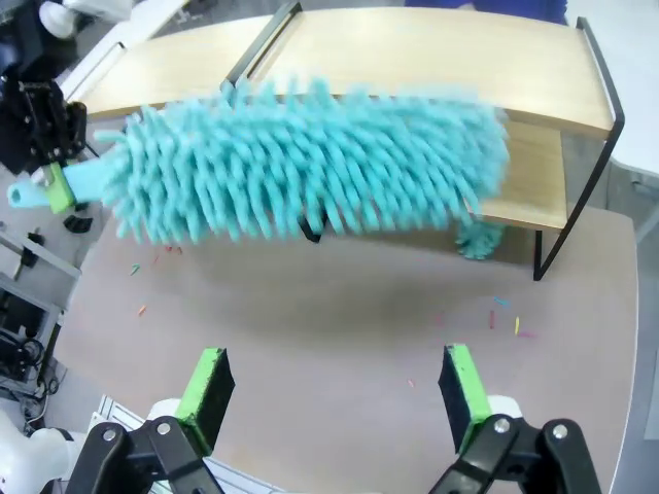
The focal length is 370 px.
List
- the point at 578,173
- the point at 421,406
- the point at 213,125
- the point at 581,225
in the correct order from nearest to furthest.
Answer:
the point at 213,125 < the point at 421,406 < the point at 581,225 < the point at 578,173

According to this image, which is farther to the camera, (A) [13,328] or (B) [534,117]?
(A) [13,328]

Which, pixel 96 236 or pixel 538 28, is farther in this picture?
pixel 96 236

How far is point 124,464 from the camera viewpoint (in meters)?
0.078

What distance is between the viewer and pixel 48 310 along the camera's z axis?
1.802 meters

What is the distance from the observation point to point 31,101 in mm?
208

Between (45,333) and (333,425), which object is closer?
(333,425)

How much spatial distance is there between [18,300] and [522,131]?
2.531 m

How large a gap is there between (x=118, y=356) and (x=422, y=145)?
2.398 feet

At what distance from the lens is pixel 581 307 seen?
506 mm

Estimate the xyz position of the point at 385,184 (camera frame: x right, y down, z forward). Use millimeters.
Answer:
(35, -44, 232)

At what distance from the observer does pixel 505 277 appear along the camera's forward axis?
565 millimetres

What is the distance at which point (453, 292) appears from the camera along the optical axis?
57.6 centimetres

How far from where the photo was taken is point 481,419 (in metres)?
0.088

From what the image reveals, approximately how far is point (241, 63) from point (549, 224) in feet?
1.409

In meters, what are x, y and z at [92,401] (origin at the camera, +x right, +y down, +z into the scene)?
(-1.291, 0.803, 1.618)

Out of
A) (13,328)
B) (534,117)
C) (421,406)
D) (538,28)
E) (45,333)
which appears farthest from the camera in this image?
(45,333)

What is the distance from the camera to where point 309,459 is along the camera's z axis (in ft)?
1.683

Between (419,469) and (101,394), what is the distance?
1819 mm

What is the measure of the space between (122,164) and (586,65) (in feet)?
1.480

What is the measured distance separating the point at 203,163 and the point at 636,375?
65.81 inches

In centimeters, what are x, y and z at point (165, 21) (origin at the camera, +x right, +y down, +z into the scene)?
(-79.6, -112.6, 142.5)

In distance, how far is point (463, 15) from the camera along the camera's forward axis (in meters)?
0.371
